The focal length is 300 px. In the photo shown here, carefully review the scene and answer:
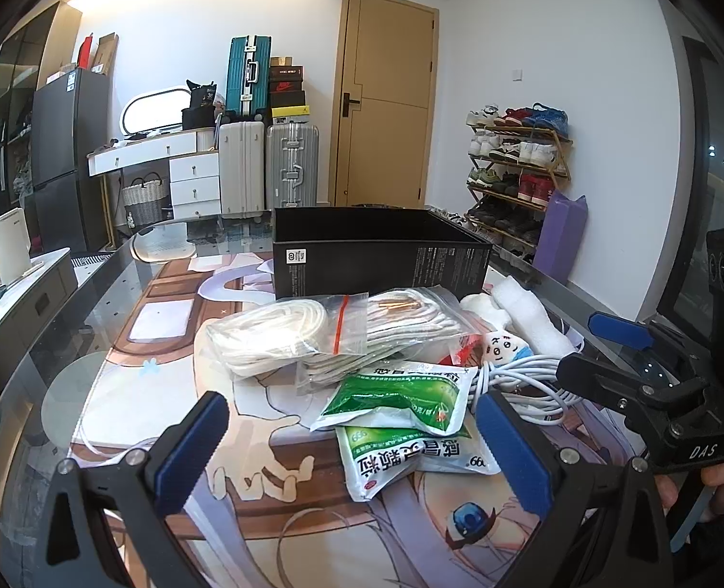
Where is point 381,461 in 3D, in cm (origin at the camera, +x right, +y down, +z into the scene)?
(0.9, 7.5, 11.7)

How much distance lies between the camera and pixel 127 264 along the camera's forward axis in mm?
342

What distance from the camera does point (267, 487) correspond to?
0.111 meters

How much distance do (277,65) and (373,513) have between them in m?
2.356

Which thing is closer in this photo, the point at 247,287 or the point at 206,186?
the point at 247,287

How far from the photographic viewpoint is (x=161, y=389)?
0.499 ft

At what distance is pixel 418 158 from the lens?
8.380ft

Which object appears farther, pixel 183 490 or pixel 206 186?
pixel 206 186

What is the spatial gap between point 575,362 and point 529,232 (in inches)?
64.13

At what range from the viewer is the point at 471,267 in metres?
0.238

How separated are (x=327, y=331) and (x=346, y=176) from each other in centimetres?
251.5

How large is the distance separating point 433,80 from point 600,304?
235.7 centimetres

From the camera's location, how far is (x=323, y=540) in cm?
9.1

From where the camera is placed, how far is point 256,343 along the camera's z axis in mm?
151

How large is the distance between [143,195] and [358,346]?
7.043 ft

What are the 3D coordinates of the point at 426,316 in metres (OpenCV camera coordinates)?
(0.038, 0.013, 0.170)

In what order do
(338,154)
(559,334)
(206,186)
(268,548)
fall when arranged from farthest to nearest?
(338,154) → (206,186) → (559,334) → (268,548)

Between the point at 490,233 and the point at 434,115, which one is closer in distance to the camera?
the point at 490,233

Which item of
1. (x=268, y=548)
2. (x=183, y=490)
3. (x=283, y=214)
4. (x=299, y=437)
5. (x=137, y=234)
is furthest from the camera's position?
(x=137, y=234)

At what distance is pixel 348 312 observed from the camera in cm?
17.2

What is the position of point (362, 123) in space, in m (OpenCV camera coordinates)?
(0.013, -1.466, 2.232)

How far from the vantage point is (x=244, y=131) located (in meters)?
1.557

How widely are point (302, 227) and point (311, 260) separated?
4.42 inches
